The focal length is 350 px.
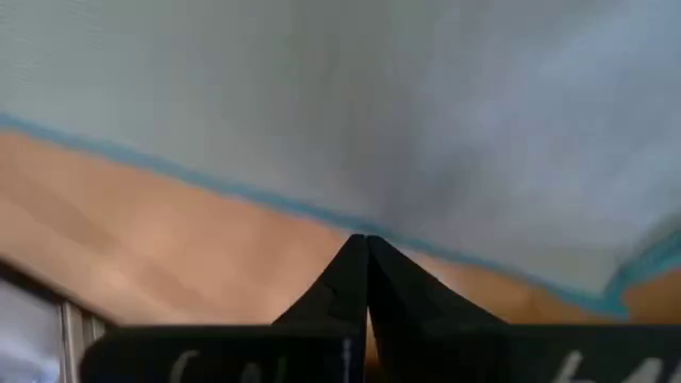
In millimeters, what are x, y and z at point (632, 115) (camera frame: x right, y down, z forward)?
(64, -17, 74)

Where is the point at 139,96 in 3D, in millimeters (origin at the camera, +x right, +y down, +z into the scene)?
(-55, -27, 96)

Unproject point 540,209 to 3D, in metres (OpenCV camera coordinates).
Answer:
(0.056, 0.005, 0.095)

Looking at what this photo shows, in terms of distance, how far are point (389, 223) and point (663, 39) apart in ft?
0.245

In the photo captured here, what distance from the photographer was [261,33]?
0.255 ft

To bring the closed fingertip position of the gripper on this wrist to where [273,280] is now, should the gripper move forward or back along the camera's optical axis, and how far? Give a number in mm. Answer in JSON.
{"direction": "forward", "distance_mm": 37}

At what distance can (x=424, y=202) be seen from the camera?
0.102m

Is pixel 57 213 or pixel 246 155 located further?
pixel 57 213

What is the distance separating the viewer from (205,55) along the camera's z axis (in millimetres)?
84

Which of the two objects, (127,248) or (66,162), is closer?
(66,162)

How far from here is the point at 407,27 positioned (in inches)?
2.79

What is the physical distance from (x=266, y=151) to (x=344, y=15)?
1.74 inches

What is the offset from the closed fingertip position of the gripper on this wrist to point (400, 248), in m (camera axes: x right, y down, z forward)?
(0.011, 0.001, 0.008)

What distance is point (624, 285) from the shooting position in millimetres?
109

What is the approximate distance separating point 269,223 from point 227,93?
0.049 meters

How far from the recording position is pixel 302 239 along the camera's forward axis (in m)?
0.124

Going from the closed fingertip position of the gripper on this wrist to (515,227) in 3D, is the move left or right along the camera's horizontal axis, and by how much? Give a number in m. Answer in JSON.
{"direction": "right", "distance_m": 0.042}

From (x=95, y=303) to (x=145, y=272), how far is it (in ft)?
0.230

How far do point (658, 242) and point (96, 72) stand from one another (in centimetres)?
16.2

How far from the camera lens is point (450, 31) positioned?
0.070 metres

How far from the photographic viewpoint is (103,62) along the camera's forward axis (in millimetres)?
90

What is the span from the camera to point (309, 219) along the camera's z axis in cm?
11.7

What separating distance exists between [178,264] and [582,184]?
153mm

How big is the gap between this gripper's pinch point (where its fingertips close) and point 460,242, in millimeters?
28

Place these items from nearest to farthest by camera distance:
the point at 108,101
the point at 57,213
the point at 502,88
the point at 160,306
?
the point at 502,88 → the point at 108,101 → the point at 57,213 → the point at 160,306

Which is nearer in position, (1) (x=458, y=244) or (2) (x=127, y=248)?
(1) (x=458, y=244)

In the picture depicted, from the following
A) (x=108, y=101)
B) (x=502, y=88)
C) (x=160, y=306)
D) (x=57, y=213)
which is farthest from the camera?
(x=160, y=306)
